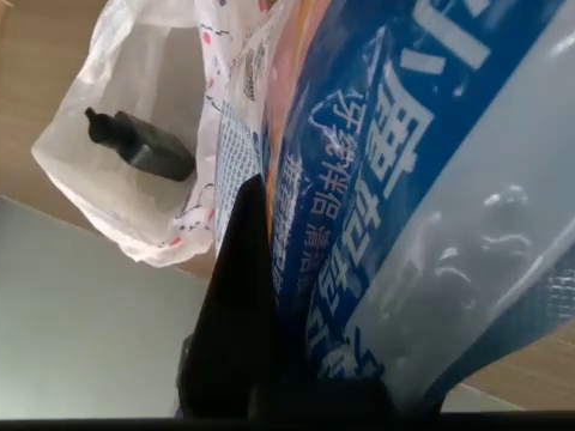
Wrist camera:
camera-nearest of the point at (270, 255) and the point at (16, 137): the point at (270, 255)
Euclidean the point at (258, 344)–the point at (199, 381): 1.2 centimeters
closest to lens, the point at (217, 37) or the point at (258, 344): the point at (258, 344)
